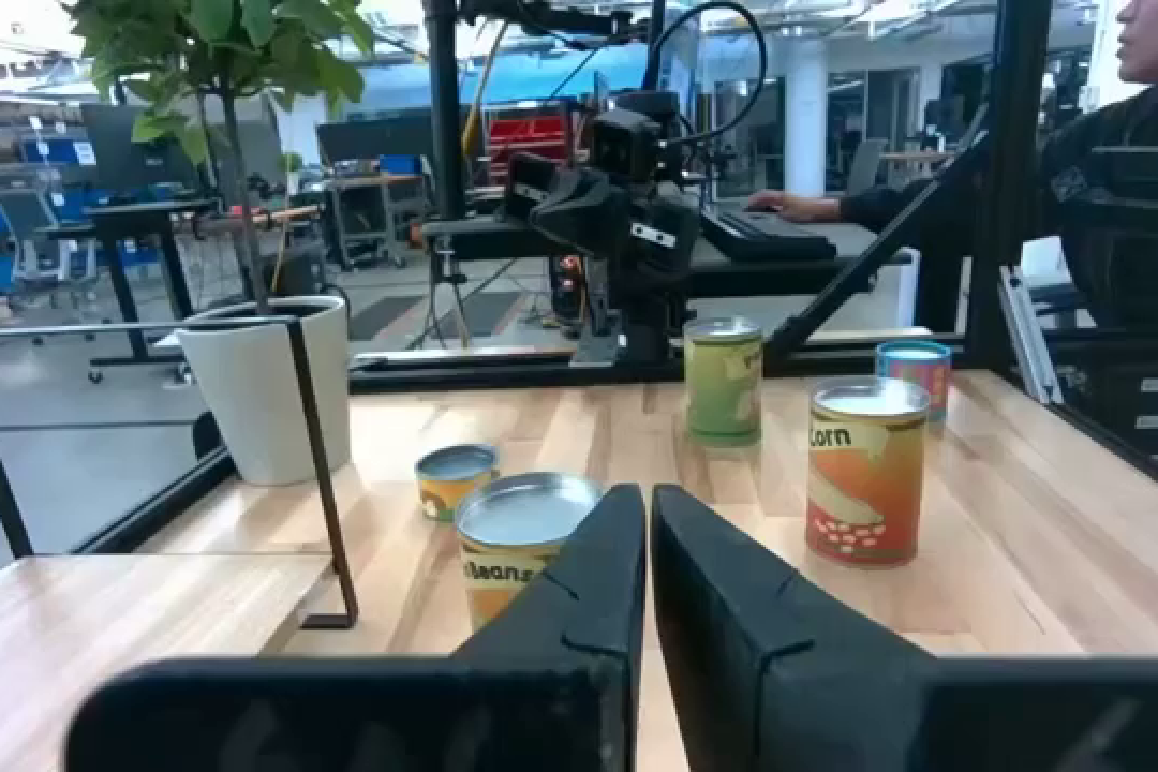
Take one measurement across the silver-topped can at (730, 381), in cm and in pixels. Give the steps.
Actual span ≈ 6.1 cm
Endpoints: (687, 381), (760, 381)
Apparent span = 760 − 687 = 73 px
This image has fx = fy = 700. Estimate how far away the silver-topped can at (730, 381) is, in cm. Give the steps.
Depth = focal length × actual span / apparent span = 700 × 6.1 / 73 = 58.5 cm
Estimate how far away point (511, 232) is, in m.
1.169
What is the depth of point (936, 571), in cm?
40.5
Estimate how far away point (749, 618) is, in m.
0.064
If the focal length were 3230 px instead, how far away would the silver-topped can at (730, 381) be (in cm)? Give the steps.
Depth = focal length × actual span / apparent span = 3230 × 6.1 / 73 = 269.9 cm
